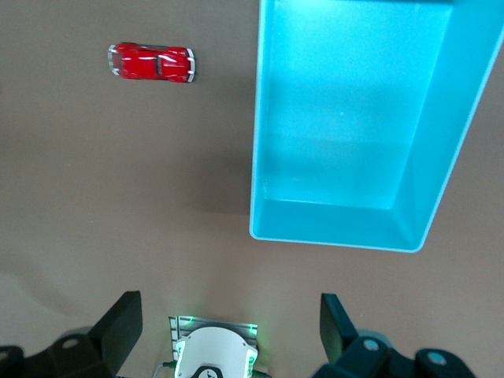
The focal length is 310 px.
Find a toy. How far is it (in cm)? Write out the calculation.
Position in the image: (131, 61)
Edges: (109, 59), (194, 65)
Size in the image = √((194 − 109)² + (65 − 59)²) = 85 px
Actual size ≈ 11.1 cm
Depth = focal length × actual size / size in the image = 310 × 11.1 / 85 = 40.5 cm
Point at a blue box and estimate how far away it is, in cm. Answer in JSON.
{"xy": [370, 86], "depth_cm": 41.8}
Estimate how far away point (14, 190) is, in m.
0.546
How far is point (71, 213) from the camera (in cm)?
56.0
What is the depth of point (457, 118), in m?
0.350
